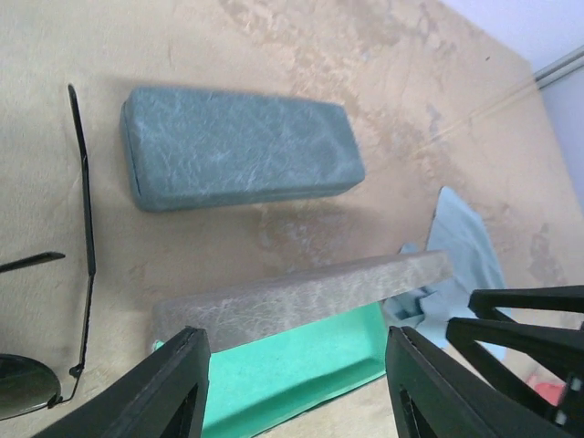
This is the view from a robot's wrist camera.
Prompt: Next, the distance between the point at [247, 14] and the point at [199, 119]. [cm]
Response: 15.4 centimeters

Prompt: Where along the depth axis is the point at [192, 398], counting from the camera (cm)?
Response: 8.8 centimeters

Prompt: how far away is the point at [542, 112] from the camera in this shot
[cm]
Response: 64.8 centimeters

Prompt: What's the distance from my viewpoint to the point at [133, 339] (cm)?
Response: 18.3 centimeters

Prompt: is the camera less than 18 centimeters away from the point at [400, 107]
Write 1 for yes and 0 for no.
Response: 0

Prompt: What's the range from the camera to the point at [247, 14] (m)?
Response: 0.301 meters

